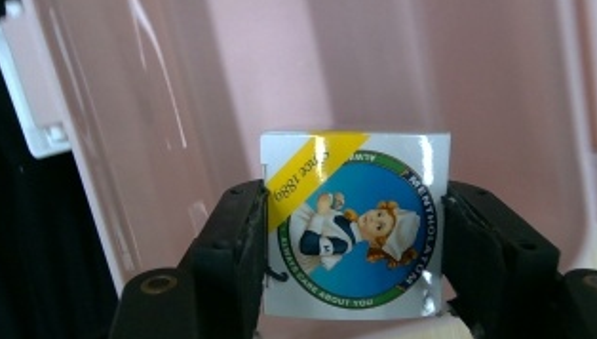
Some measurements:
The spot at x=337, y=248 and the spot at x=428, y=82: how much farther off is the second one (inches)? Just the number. 5.9
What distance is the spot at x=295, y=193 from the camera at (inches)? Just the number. 3.9
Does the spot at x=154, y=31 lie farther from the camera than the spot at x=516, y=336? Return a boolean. true
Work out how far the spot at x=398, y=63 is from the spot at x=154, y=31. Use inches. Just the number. 5.7
